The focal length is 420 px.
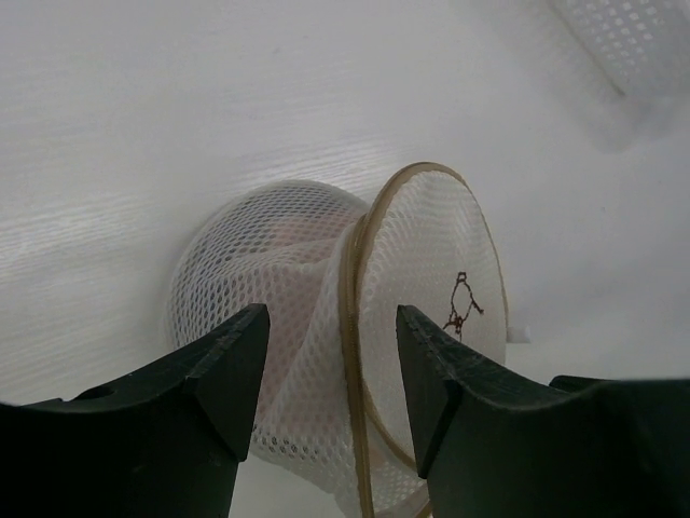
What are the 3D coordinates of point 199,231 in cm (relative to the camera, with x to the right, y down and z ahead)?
(-8.8, -2.0, 25.1)

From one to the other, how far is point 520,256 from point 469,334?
158 millimetres

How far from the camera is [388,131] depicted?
30.8 centimetres

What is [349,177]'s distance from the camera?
0.975ft

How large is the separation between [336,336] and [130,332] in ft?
0.474

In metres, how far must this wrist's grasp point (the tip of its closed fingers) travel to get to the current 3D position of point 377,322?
0.035

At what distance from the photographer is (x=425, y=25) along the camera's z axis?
0.317 meters

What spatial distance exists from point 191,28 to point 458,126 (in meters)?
0.202

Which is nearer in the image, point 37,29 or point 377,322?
point 377,322

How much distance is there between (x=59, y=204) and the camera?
0.752 feet

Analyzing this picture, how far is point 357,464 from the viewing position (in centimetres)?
16.8

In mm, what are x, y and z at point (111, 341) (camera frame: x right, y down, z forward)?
(-136, 44, 241)

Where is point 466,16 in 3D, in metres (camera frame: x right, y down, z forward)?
(0.094, -0.197, 0.332)

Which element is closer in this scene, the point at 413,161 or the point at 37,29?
the point at 37,29

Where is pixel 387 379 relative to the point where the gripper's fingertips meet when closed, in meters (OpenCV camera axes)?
(0.023, 0.033, 0.034)

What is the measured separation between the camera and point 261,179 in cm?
27.3

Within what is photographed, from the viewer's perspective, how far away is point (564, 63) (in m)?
0.376

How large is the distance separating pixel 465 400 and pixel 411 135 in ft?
0.914

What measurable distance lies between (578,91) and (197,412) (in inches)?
16.99

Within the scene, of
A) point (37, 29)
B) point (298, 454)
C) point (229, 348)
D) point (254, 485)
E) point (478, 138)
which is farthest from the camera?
point (478, 138)

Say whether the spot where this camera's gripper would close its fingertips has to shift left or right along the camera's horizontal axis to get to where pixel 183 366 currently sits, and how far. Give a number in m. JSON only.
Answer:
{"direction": "left", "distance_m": 0.029}

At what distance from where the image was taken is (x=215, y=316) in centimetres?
19.8

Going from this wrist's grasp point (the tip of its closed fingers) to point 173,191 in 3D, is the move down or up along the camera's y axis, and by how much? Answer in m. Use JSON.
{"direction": "up", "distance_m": 0.060}

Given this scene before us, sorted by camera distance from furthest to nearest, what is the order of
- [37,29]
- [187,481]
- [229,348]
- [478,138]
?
[478,138]
[37,29]
[229,348]
[187,481]

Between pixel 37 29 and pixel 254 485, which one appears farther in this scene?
pixel 254 485

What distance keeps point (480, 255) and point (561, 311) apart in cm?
19.0

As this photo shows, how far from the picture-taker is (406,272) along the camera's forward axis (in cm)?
19.5
